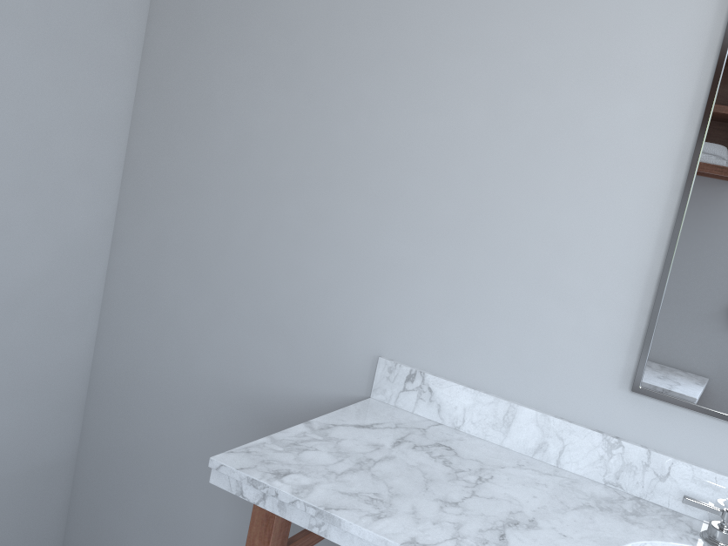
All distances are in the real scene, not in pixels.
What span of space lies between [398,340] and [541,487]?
0.53 meters

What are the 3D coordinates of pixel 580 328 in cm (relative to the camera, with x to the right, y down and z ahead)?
(49, 13, 174)

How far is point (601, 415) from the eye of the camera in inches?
67.7

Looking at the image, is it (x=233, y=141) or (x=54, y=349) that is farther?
(x=54, y=349)

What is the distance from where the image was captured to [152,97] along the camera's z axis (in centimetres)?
234

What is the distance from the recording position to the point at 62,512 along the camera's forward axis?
2.56 m

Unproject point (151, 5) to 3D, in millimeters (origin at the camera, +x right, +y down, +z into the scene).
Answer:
(-636, -800, 2329)

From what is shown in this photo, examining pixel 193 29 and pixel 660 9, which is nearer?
pixel 660 9

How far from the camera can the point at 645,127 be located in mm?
1650

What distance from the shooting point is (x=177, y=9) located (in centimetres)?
228

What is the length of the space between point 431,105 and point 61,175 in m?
1.08

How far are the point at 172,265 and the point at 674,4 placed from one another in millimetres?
1520

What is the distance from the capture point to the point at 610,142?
169cm

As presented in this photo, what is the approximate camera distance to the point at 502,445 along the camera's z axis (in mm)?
1817

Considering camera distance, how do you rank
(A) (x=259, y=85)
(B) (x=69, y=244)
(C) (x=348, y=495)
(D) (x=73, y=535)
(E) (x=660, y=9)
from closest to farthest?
(C) (x=348, y=495), (E) (x=660, y=9), (A) (x=259, y=85), (B) (x=69, y=244), (D) (x=73, y=535)

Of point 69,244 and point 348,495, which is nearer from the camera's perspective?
point 348,495

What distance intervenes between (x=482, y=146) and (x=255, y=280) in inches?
29.6

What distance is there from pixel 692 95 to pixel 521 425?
82cm

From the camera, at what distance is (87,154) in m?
2.28

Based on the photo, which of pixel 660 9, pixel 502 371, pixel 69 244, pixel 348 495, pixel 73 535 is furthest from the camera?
pixel 73 535

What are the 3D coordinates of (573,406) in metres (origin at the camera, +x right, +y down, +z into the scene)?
(0.48, 0.30, 1.75)

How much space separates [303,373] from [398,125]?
71cm

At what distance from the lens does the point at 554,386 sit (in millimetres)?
1770
